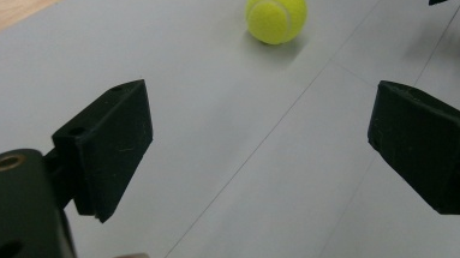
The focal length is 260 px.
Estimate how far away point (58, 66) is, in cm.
26.6
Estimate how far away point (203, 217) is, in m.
0.208
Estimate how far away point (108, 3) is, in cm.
31.7
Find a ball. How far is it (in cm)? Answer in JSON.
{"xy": [276, 11], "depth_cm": 25.5}
